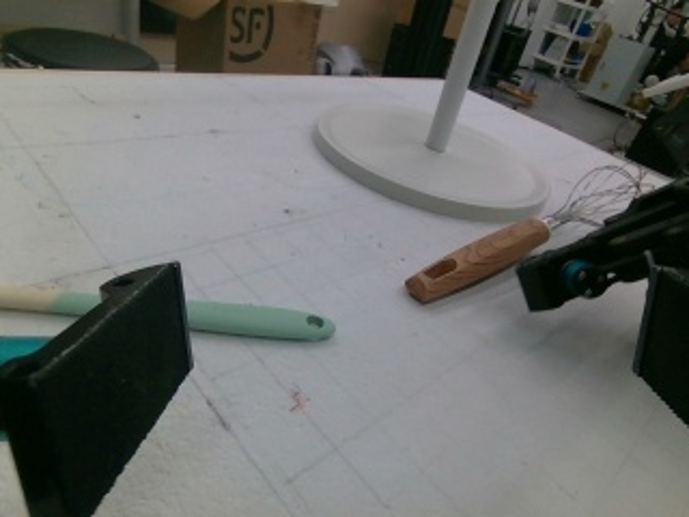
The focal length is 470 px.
In terms of distance to the camera, between the green-handled spatula near <233, 319> and the whisk handle near <474, 259> the larger belongs to the whisk handle.
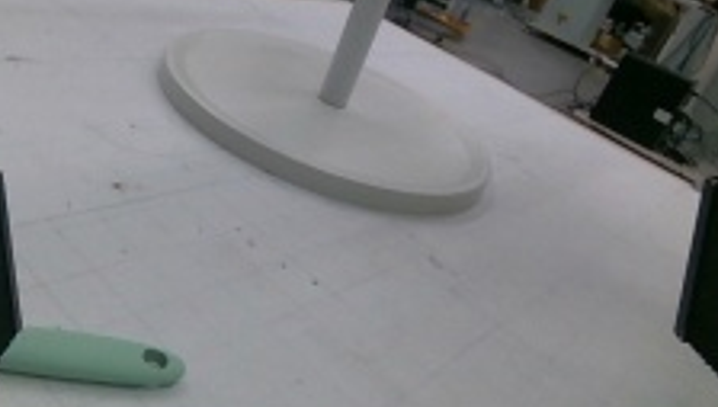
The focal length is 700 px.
In terms of distance to the camera, between the brush handle near <88, 357> and the surface at <149, 165> the larger belongs to the surface at <149, 165>.
